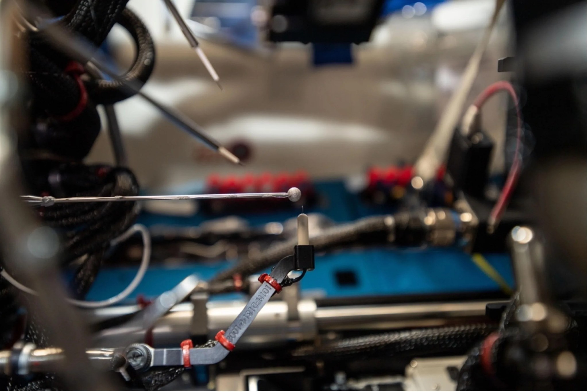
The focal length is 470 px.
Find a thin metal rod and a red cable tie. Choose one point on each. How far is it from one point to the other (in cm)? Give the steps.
Thin metal rod: at (51, 200), depth ≈ 13.4 cm
Red cable tie: at (83, 91), depth ≈ 15.5 cm
Difference in the image plane ≈ 3.6 cm
Depth difference = 15.5 − 13.4 = 2.1 cm
Total distance = √(difference in the image plane² + depth difference²) = √(3.6² + 2.1²) = 4.2 cm
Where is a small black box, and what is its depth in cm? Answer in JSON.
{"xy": [468, 163], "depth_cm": 22.7}
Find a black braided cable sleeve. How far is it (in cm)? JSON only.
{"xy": [402, 342], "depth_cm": 17.4}
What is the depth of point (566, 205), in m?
0.144
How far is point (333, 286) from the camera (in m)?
0.272
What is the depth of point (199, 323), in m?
0.173
